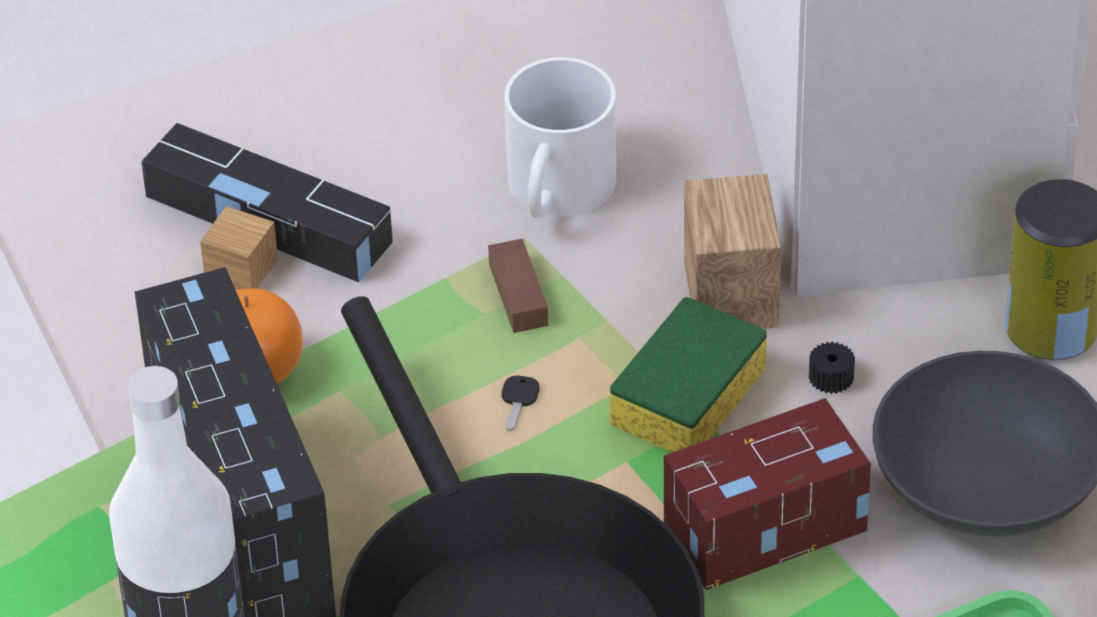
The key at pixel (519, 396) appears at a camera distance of 279 centimeters.
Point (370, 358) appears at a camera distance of 273 centimeters.
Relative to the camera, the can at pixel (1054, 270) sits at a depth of 274 centimeters.
